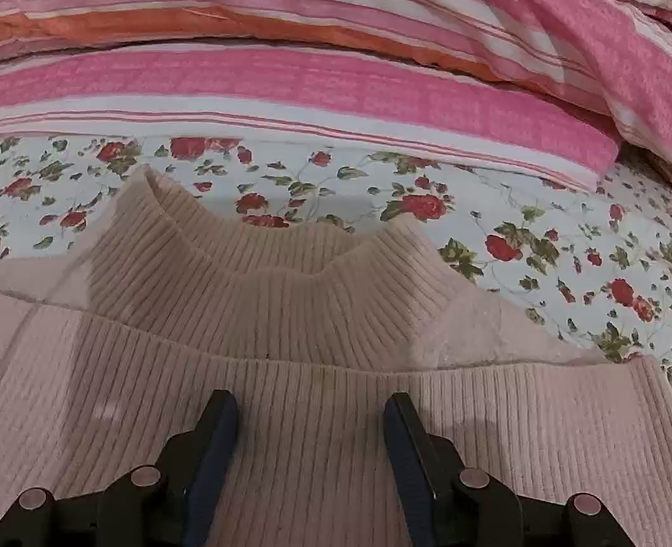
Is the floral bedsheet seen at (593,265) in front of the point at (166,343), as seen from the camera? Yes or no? No
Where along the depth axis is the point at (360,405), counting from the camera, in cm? Around 12 cm.
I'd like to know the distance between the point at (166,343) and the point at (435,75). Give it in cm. About 25 cm apart.
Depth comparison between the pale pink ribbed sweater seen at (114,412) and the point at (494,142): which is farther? It would be the point at (494,142).
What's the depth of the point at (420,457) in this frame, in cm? Approximately 8 cm.
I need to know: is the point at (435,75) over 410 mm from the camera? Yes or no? No
